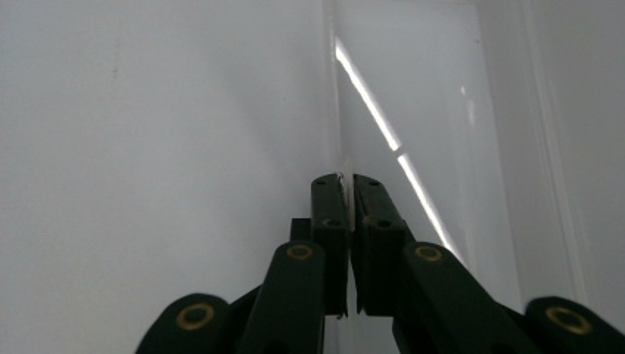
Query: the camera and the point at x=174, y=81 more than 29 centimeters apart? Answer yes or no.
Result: no
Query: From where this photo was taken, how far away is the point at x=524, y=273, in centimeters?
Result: approximately 11.3 centimeters
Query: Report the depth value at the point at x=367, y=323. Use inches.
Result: approximately 3.9 inches
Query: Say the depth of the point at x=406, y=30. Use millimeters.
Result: approximately 134 millimeters
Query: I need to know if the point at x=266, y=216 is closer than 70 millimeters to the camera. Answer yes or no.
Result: no
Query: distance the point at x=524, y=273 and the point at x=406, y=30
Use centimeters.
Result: approximately 10.4 centimeters
